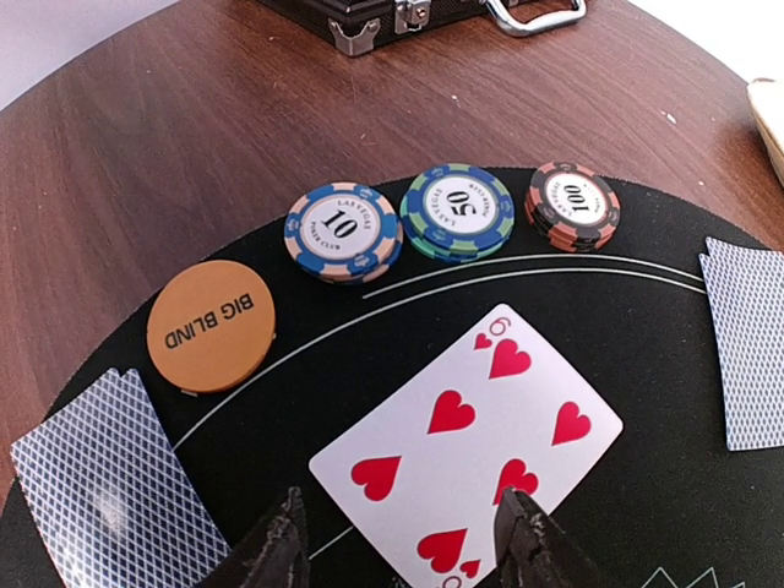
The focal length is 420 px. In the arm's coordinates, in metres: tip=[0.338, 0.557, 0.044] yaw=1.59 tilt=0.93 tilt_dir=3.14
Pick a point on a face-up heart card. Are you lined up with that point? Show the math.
Face-up heart card: pixel (499, 415)
Where the gripper would land, going straight down: (403, 511)
Error right in the image ≈ 0.031 m
Error up in the image ≈ 0.028 m
Image right, in the arm's axes = (cos(yaw), sin(yaw)) = (cos(1.59), sin(1.59)) = (-0.019, 1.000)
Image up, in the arm's axes = (-sin(yaw), cos(yaw)) = (-1.000, -0.019)
Move = error right × image right + error up × image up = 0.031 × (-0.019, 1.000) + 0.028 × (-1.000, -0.019) = (-0.029, 0.030) m
New position = tip + move = (0.338, 0.557) + (-0.029, 0.030) = (0.309, 0.587) m
Distance to move = √((-0.029)² + 0.030²) = 0.042 m
Lined up (within 0.02 m)? 0.042 ≥ 0.02, so no
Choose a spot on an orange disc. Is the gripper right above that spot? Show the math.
Orange disc: pixel (211, 325)
Where the gripper would land, going straight down: (403, 511)
Error right in the image ≈ -0.064 m
Error up in the image ≈ 0.057 m
Image right, in the arm's axes = (cos(yaw), sin(yaw)) = (cos(1.59), sin(1.59)) = (-0.019, 1.000)
Image up, in the arm's axes = (-sin(yaw), cos(yaw)) = (-1.000, -0.019)
Move = error right × image right + error up × image up = -0.064 × (-0.019, 1.000) + 0.057 × (-1.000, -0.019) = (-0.056, -0.065) m
New position = tip + move = (0.338, 0.557) + (-0.056, -0.065) = (0.282, 0.492) m
Distance to move = √((-0.056)² + (-0.065)²) = 0.086 m
Lined up (within 0.02 m)? 0.086 ≥ 0.02, so no
